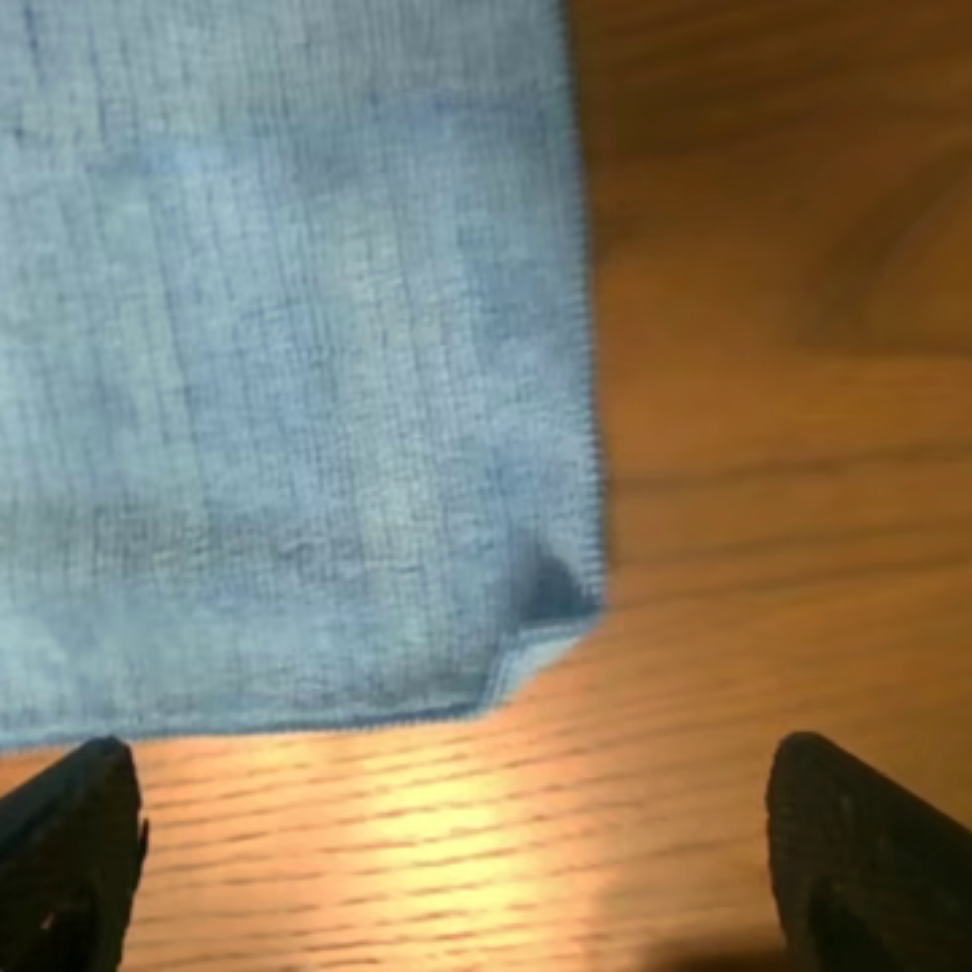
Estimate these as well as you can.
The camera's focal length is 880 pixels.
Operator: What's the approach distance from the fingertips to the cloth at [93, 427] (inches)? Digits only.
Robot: 5.5
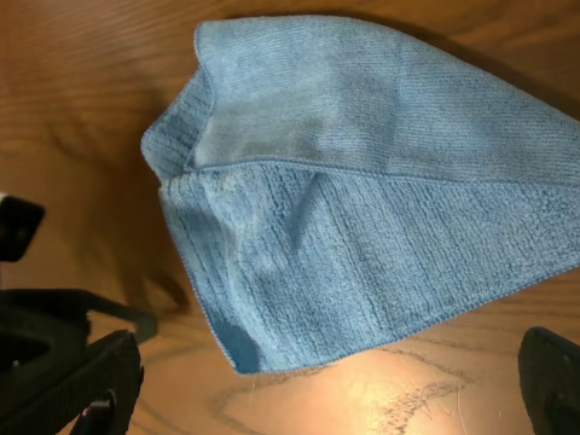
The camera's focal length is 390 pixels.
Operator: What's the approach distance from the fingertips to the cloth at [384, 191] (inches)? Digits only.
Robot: 5.7
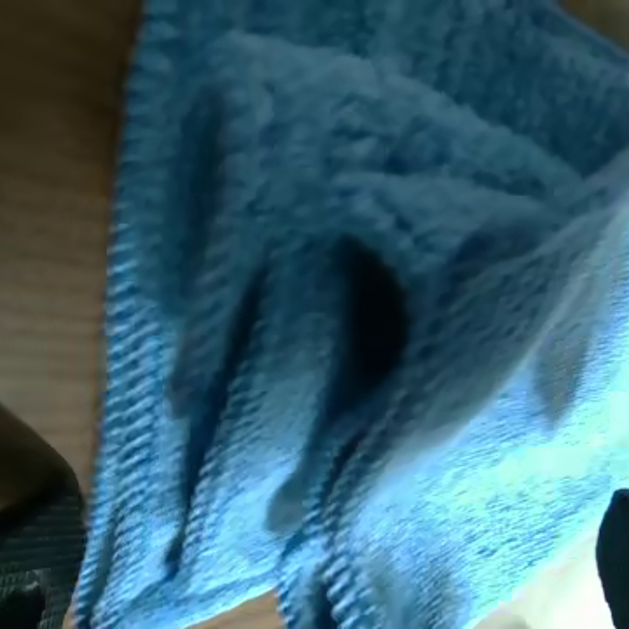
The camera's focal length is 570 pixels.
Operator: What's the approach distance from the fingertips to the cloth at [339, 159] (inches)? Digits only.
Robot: 0.7
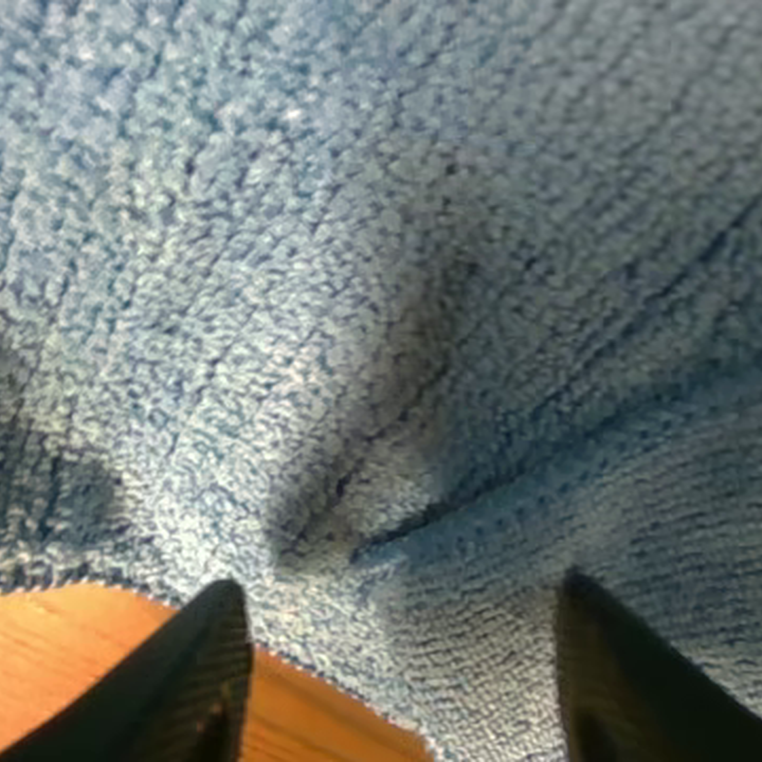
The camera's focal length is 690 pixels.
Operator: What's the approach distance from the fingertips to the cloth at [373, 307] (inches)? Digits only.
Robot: 0.3
